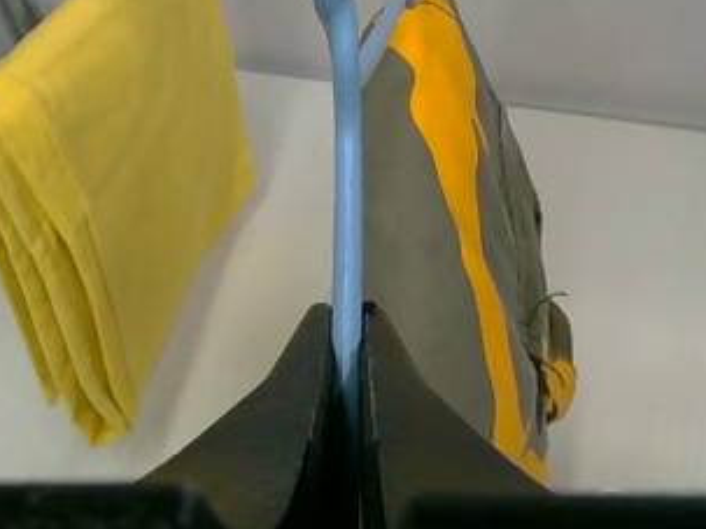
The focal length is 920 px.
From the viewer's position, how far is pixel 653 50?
0.76 meters

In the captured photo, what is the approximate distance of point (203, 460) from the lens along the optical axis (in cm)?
8.8

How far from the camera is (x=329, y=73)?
89.1 centimetres

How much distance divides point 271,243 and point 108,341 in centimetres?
25.1

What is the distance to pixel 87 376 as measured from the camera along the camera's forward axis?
0.54 metres

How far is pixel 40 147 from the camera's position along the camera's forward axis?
0.46 meters

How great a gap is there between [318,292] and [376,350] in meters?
0.61

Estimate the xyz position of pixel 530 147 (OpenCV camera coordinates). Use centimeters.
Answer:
(15.4, -10.4, 80.0)

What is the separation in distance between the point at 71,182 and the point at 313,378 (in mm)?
398

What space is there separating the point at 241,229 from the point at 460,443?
69.8 centimetres

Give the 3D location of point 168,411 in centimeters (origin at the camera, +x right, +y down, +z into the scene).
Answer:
(-13.8, 10.8, 68.3)

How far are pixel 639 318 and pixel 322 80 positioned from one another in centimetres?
39.2

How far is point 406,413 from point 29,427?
64.8 centimetres

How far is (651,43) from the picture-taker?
29.61 inches

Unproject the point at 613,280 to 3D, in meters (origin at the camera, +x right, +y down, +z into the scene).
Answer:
(0.200, 0.012, 0.707)

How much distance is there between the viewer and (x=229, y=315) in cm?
72.9

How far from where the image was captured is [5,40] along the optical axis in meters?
0.94

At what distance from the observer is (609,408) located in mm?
642
